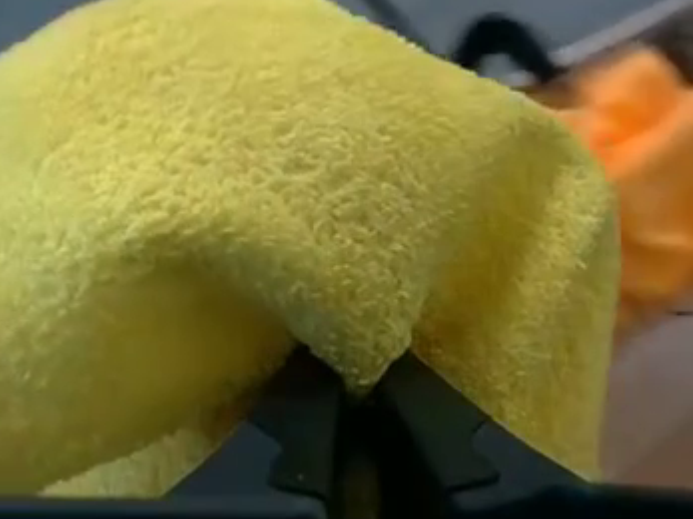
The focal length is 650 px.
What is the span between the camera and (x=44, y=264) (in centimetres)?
9.1

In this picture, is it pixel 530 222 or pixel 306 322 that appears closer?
pixel 306 322

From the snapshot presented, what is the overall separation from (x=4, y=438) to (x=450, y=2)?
190.1cm

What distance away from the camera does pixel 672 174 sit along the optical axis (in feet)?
1.320

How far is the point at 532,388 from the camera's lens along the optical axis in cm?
10.6

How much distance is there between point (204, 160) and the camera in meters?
0.092

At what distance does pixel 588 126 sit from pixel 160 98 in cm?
41.5

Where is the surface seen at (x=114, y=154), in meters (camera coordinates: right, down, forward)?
(-0.035, -0.016, 0.095)

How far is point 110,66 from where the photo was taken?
0.339 ft

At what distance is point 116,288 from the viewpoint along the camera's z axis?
9.0 centimetres

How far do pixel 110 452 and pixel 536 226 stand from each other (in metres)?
0.080

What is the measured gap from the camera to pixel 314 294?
0.289 ft

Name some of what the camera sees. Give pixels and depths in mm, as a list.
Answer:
- yellow towel (350, 368): 89 mm

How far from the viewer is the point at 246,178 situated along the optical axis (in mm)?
91

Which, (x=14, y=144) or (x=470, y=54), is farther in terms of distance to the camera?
(x=470, y=54)

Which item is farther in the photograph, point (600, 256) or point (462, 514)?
point (600, 256)

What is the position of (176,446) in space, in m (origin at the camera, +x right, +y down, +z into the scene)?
(-0.028, 0.031, 0.104)
